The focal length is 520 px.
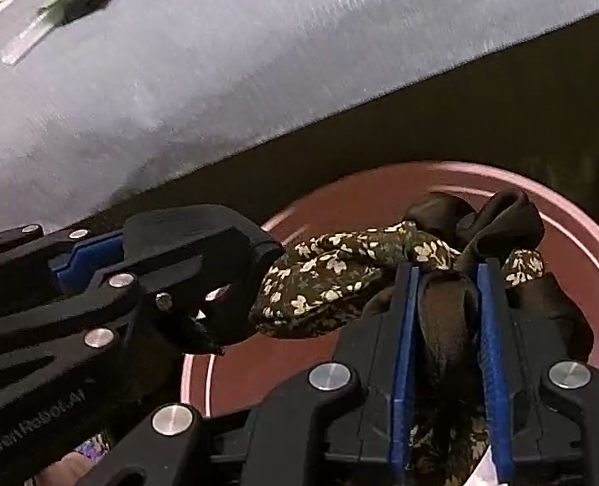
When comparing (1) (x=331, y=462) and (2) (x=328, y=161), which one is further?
(2) (x=328, y=161)

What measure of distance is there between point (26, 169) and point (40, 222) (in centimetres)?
3.8

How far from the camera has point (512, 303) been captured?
0.115 meters

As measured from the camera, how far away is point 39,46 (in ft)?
1.424

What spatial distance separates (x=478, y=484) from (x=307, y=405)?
1.216ft

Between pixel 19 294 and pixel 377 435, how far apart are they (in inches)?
5.34

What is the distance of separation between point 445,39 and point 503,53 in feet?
0.104

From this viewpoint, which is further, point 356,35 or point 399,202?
point 399,202

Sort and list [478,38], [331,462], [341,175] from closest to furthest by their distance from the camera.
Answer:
1. [331,462]
2. [478,38]
3. [341,175]

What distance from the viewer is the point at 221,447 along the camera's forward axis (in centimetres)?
7.9

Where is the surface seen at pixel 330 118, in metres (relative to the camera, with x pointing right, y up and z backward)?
(0.016, 0.067, -0.276)

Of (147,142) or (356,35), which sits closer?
(356,35)

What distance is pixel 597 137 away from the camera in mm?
317

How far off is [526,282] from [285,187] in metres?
0.219

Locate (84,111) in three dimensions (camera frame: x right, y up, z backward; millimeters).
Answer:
(-149, 79, -319)

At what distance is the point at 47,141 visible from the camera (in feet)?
1.074

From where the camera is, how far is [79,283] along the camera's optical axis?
0.524 ft

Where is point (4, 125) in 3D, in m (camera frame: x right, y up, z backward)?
(-0.245, 0.078, -0.361)

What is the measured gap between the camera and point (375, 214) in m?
0.323

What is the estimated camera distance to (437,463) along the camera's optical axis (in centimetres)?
11.4

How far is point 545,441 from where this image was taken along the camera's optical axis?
65 mm

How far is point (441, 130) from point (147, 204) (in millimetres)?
193

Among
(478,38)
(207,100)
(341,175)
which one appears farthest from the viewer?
(341,175)
